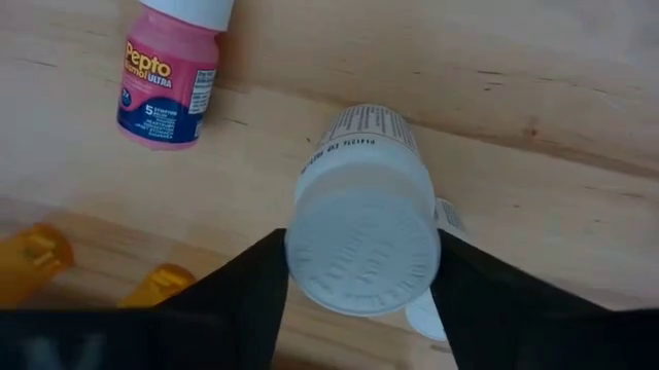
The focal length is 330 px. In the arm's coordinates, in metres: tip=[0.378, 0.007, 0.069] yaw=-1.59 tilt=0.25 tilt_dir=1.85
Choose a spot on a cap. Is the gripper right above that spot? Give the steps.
Cap: pixel (363, 253)
Where the gripper would land: (362, 246)
Offset right in the image ≈ 0.003 m
Offset up in the image ≈ 0.009 m, after correcting for the viewing angle (in raw pixels, the point is below the landing spot)
Image right, in the arm's axes = (cos(yaw), sin(yaw)) = (cos(-1.59), sin(-1.59)) = (-0.019, -1.000)
Image up, in the arm's axes = (-sin(yaw), cos(yaw)) = (1.000, -0.019)
Move = offset right · image right + offset up · image up = 0.003 · (-0.019, -1.000) + 0.009 · (1.000, -0.019) = (0.009, -0.003) m
Target = tip + move = (0.378, 0.007) + (0.009, -0.003) = (0.387, 0.004) m
Length of the move = √(0.009² + (-0.003)²) = 0.009 m
Lined up (within 0.02 m)? 0.009 < 0.02, so yes
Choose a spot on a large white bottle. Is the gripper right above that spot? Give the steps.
Large white bottle: pixel (360, 221)
Where the gripper would land: (362, 246)
Offset right in the image ≈ 0.002 m
Offset up in the image ≈ 0.018 m
Image right, in the arm's axes = (cos(yaw), sin(yaw)) = (cos(-1.59), sin(-1.59)) = (-0.019, -1.000)
Image up, in the arm's axes = (-sin(yaw), cos(yaw)) = (1.000, -0.019)
Move = offset right · image right + offset up · image up = 0.002 · (-0.019, -1.000) + 0.018 · (1.000, -0.019) = (0.018, -0.002) m
Target = tip + move = (0.378, 0.007) + (0.018, -0.002) = (0.396, 0.005) m
Length of the move = √(0.018² + (-0.002)²) = 0.018 m
Lined up (within 0.02 m)? 0.018 < 0.02, so yes
